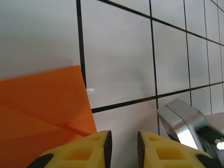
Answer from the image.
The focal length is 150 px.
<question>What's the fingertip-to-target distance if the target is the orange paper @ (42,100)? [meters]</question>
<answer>0.060 meters from the fingertips.</answer>
